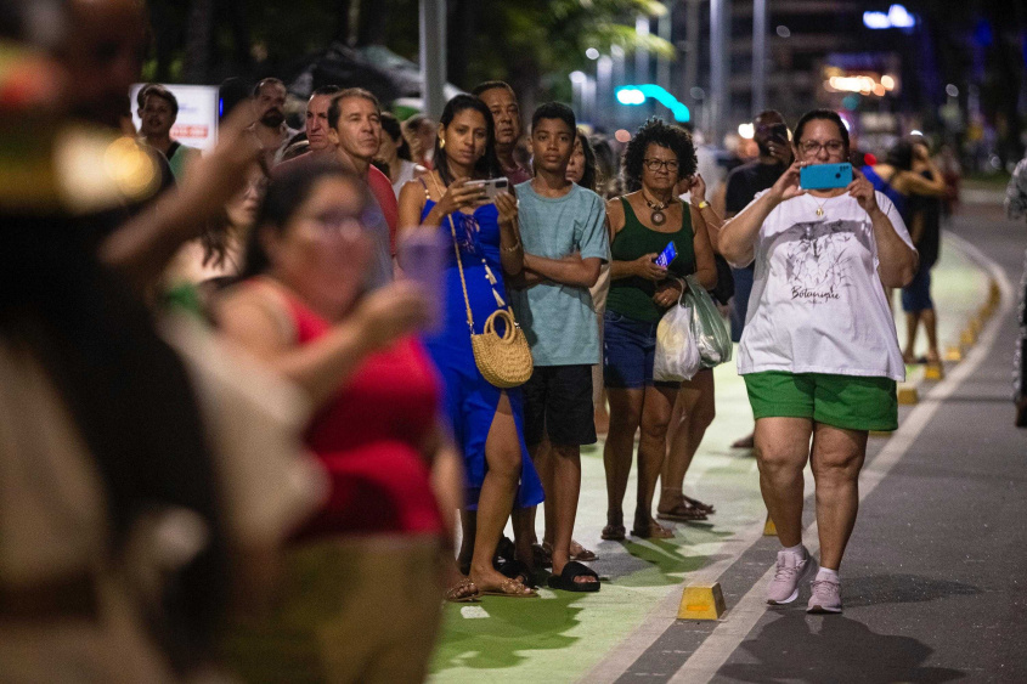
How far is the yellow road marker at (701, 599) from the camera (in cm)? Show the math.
Edges: (678, 606), (725, 607)
Actual size across the view: about 20.1 cm
Size in pixels = sqrt((725 - 678)^2 + (607 - 606)^2) = 47 px
Focal length: about 3190 px
Depth = focal length * actual size / size in pixels = 3190 * 20.1 / 47 = 1364.2 cm
